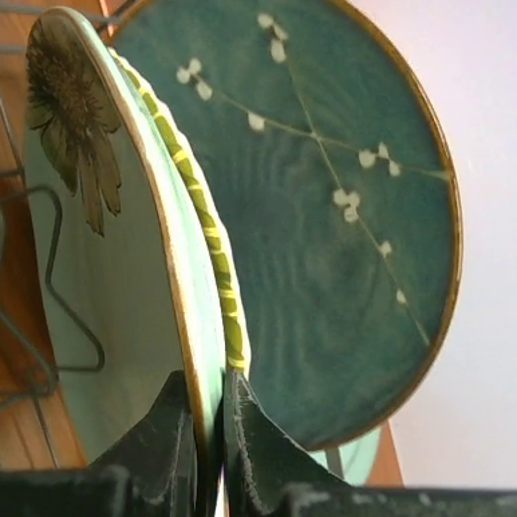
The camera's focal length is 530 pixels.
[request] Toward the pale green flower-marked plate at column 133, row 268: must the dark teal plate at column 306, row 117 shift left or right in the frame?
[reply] Left
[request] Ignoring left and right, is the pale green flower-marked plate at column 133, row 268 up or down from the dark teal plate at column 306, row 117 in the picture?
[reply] Down
